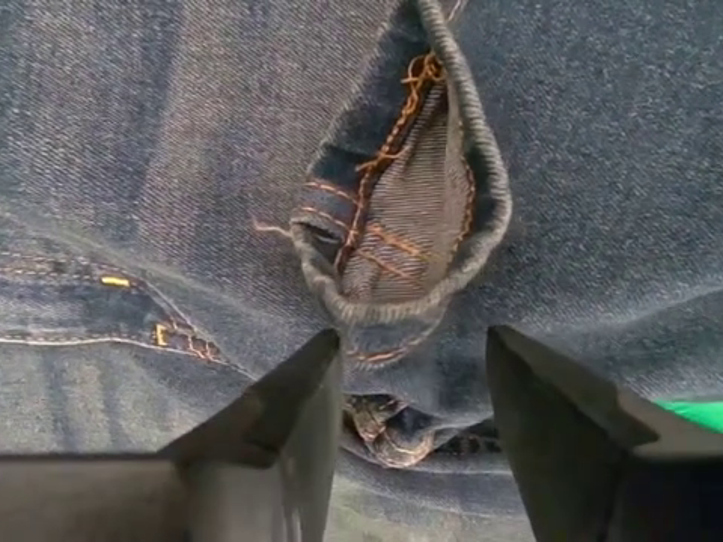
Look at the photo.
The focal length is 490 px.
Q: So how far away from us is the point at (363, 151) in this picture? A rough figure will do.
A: 4 in
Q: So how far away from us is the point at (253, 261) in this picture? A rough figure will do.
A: 5 in
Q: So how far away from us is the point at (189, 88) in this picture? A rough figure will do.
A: 4 in
